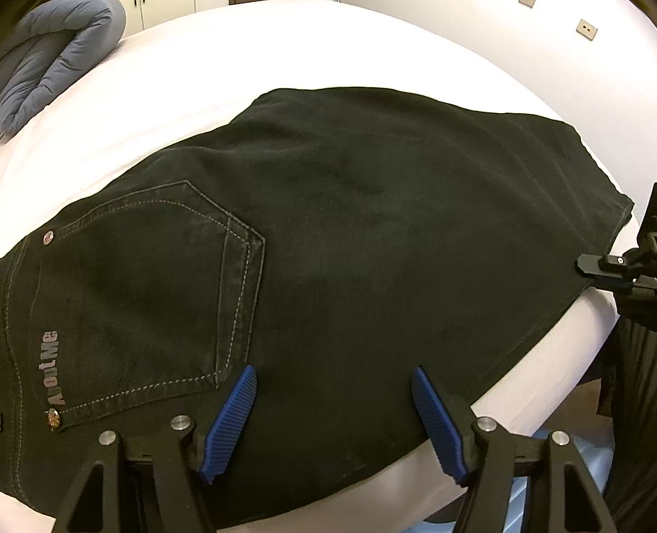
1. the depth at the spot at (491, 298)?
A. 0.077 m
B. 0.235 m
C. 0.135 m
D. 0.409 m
C. 0.135 m
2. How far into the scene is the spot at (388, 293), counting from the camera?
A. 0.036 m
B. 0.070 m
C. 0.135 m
C. 0.135 m
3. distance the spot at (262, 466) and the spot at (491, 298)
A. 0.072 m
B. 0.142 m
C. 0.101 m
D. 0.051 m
B. 0.142 m
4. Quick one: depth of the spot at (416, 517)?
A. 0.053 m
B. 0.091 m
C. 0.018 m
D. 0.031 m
B. 0.091 m
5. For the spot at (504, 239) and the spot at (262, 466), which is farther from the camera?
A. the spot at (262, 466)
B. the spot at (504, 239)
B. the spot at (504, 239)
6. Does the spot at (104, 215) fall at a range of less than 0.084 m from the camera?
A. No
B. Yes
A. No
